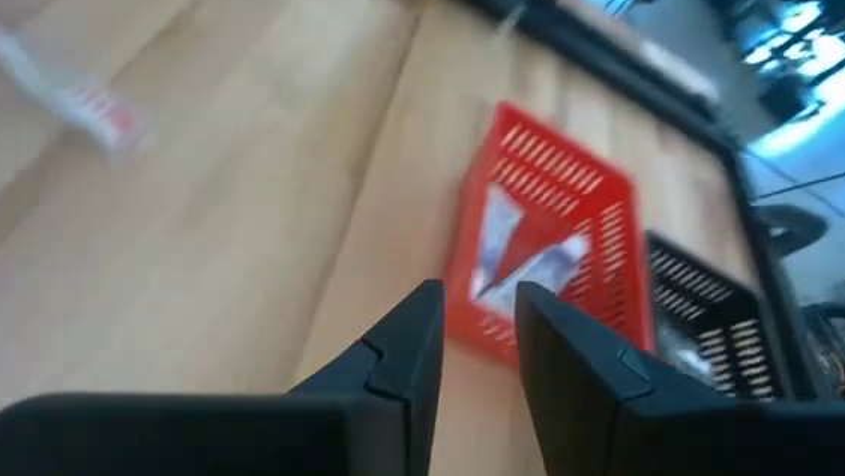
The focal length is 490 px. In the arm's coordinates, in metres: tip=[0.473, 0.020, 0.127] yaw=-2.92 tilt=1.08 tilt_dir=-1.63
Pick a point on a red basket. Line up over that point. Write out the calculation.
Red basket: pixel (572, 191)
Where the gripper would land: (313, 431)
Gap right in the image ≈ 0.148 m
Gap up in the image ≈ 0.171 m
Image right, in the arm's axes = (cos(yaw), sin(yaw)) = (cos(-2.92), sin(-2.92)) = (-0.976, -0.220)
Image up, in the arm's axes = (-sin(yaw), cos(yaw)) = (0.220, -0.976)
Move = gap right · image right + gap up · image up = 0.148 · (-0.976, -0.220) + 0.171 · (0.220, -0.976) = (-0.107, -0.199) m
New position = tip + move = (0.473, 0.020) + (-0.107, -0.199) = (0.366, -0.179) m
Distance to move = √((-0.107)² + (-0.199)²) = 0.226 m
Already lined up (within 0.02 m)? 0.226 ≥ 0.02, so no
